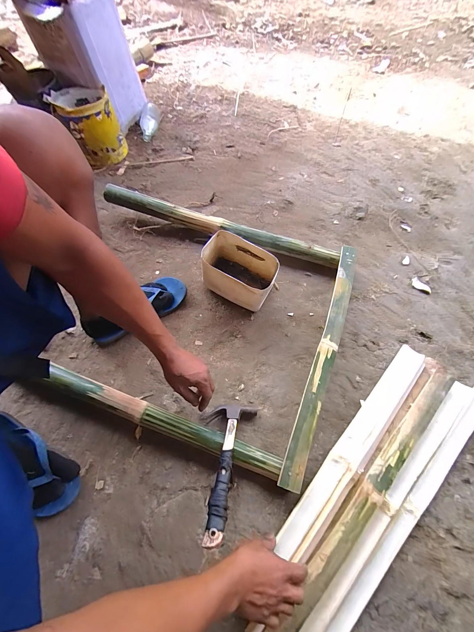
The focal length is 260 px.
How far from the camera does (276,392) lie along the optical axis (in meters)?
0.619

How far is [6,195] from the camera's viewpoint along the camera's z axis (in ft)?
0.746

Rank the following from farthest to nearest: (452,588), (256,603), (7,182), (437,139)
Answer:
(437,139)
(452,588)
(256,603)
(7,182)

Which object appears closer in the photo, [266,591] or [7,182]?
[7,182]

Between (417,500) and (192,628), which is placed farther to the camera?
(417,500)

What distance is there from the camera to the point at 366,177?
90.1 centimetres

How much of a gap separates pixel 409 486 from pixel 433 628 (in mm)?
231

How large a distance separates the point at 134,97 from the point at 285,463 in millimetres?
1354

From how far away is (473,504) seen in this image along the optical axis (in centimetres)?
51.1

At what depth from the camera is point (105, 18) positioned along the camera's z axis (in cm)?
82.0

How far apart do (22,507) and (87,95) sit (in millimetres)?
1186

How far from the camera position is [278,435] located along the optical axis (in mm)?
581

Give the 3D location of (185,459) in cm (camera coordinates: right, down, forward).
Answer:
(-11.2, 31.5, 56.9)

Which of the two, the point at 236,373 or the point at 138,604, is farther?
the point at 236,373

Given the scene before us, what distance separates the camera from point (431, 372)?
0.592 meters

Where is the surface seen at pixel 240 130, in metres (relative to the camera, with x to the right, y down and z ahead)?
(0.015, -0.713, 0.998)

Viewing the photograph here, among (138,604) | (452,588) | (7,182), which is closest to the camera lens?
(7,182)

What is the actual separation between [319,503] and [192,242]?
70.6cm

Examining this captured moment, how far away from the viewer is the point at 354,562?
18.96 inches

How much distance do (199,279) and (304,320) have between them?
31.4 centimetres

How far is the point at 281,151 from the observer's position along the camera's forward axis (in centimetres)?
95.5

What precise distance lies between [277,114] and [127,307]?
1.078 m

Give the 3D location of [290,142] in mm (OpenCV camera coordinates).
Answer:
(203, -654, 980)
